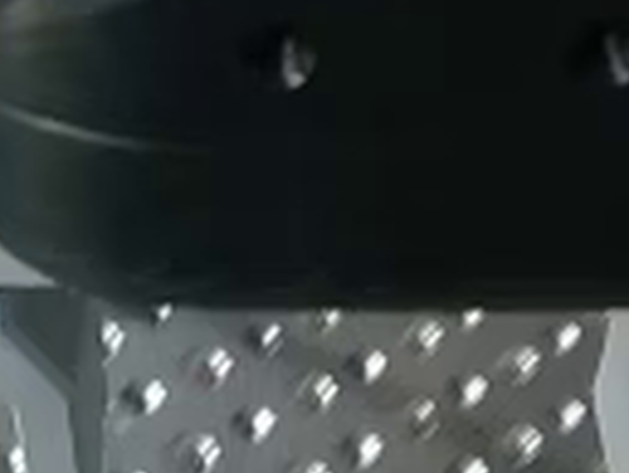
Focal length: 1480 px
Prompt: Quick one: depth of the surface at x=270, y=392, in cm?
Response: Somewhere near 26.1 cm.

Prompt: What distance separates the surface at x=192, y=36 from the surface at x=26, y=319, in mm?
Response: 76 mm

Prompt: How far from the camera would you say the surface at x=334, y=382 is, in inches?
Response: Roughly 10.5 in.

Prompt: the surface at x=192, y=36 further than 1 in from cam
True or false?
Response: true

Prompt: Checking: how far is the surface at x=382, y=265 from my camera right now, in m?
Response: Roughly 0.090 m.

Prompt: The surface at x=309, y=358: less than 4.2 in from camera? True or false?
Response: false

